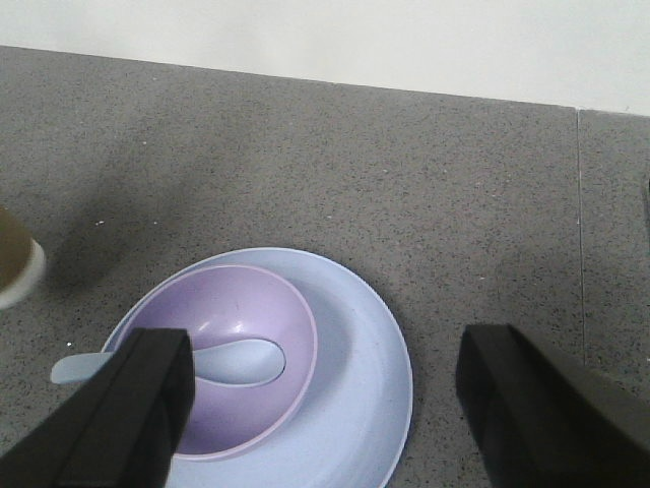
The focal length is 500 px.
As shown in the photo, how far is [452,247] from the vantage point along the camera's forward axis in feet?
1.448

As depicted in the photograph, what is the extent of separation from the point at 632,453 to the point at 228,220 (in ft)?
1.424

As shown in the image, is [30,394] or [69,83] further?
[69,83]

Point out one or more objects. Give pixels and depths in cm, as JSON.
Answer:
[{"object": "lavender bowl", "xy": [234, 306], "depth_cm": 37.9}, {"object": "plate", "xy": [377, 356], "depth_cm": 36.5}, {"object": "white spoon", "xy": [240, 364], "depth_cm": 36.6}, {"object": "cup", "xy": [15, 266], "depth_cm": 29.6}]

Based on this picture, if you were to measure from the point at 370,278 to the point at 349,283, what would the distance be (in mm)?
38

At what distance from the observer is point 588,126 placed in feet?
1.758

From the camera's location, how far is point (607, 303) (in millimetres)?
398

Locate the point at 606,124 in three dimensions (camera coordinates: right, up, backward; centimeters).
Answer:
(29.5, 10.9, -53.5)

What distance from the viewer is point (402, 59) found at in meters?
0.571

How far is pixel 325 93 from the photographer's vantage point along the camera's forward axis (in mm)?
606

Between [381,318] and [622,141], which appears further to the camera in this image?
[622,141]

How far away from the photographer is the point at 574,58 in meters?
0.517

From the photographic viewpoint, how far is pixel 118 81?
651mm

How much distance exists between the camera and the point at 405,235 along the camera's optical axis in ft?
1.486

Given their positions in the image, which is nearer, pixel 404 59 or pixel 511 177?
pixel 511 177

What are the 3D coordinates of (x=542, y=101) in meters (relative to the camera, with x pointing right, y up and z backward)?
(0.239, 0.140, -0.561)

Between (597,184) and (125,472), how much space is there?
0.505 metres

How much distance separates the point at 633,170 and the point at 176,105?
0.499m
